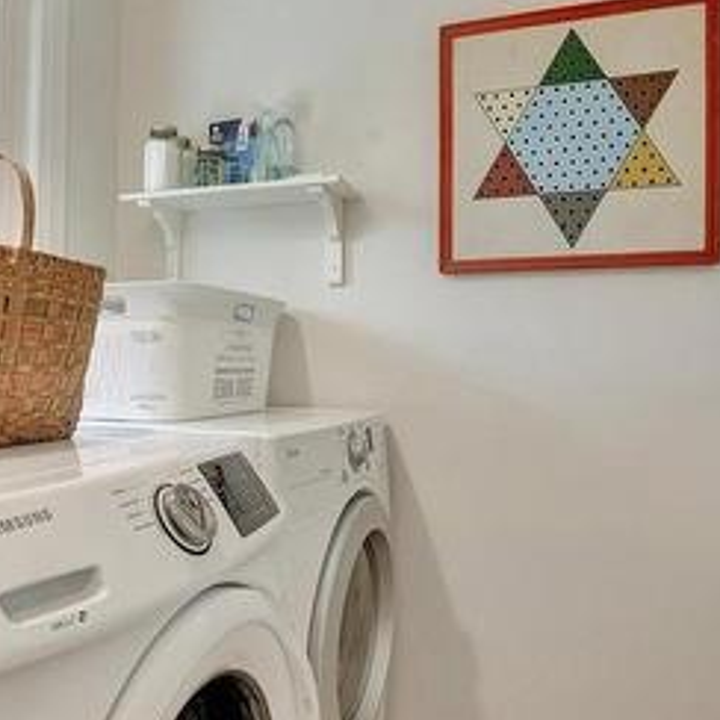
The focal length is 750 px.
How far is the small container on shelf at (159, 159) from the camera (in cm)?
193.8
